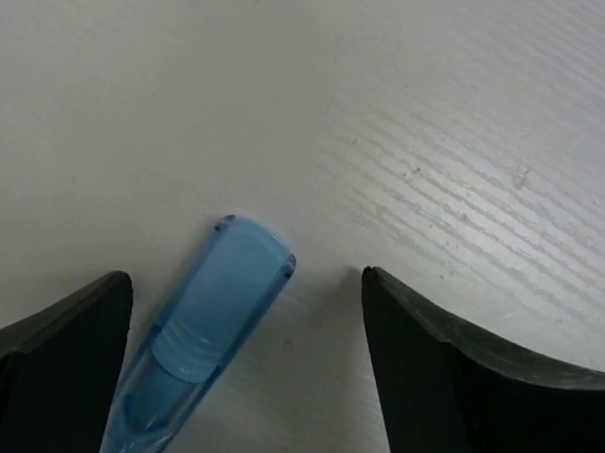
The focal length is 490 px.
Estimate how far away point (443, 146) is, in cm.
15.4
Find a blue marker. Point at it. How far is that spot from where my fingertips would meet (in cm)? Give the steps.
Where the fingertips would meet: pixel (246, 281), depth ≈ 14.9 cm
Blue marker: pixel (243, 266), depth ≈ 14.0 cm
Ahead = object depth - fingertip depth = 14.0 - 14.9 = -0.9 cm
Right of the fingertips ≈ -0.1 cm
Down from the fingertips ≈ -0.5 cm
Distance = √(ahead² + right² + down²) = √((-0.9)² + (-0.1)² + (-0.5)²) = 1.0 cm
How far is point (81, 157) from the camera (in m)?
0.152
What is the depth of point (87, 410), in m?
0.112
